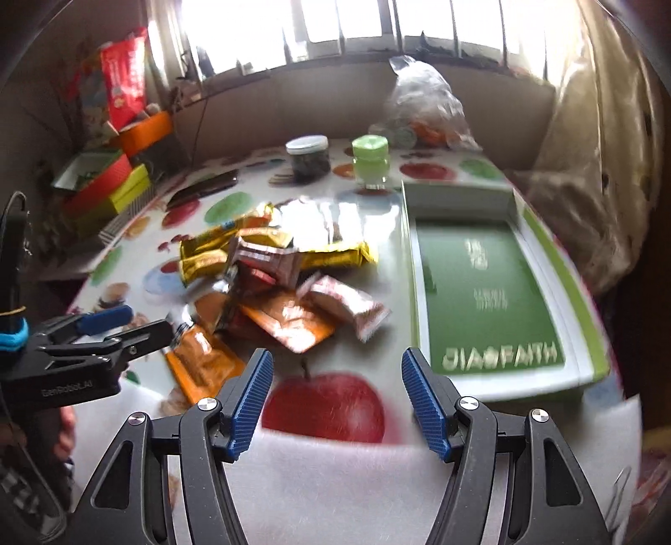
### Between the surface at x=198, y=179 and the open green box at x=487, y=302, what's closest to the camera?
It looks like the open green box at x=487, y=302 is nearer.

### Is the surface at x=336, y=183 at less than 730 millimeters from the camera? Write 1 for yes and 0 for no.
1

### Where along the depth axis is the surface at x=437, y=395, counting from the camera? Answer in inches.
Its depth is about 3.0 inches.

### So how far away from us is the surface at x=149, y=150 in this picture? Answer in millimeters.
I'd estimate 506 millimeters.

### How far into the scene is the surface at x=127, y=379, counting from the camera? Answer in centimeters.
18.1 centimeters from the camera.

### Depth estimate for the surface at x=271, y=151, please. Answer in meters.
Maybe 0.561 meters.

